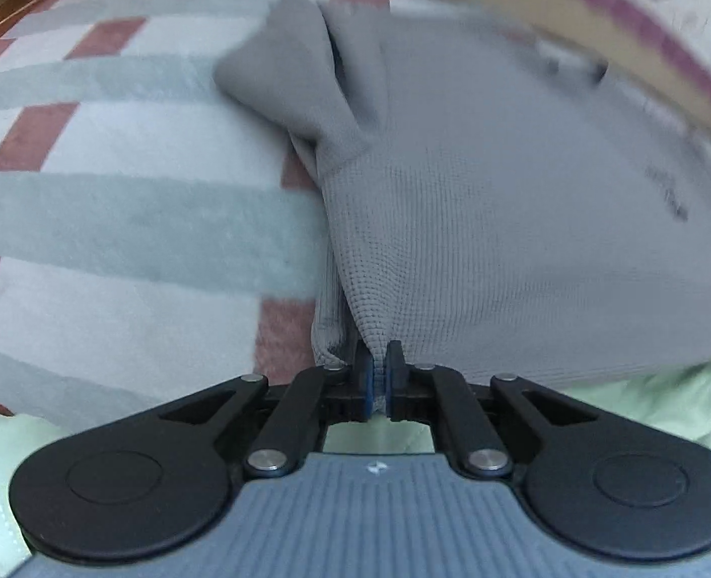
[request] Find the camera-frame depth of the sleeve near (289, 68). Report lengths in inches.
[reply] 8.0 inches, roughly.
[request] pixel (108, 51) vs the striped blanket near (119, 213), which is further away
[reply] Pixel (108, 51) is the farther one.
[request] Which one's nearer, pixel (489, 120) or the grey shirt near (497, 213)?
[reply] Should be the grey shirt near (497, 213).
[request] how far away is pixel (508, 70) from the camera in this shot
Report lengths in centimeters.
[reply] 28.5 centimeters from the camera.
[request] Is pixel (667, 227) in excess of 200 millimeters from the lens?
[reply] Yes
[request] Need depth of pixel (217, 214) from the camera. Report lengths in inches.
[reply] About 7.5 inches from the camera.
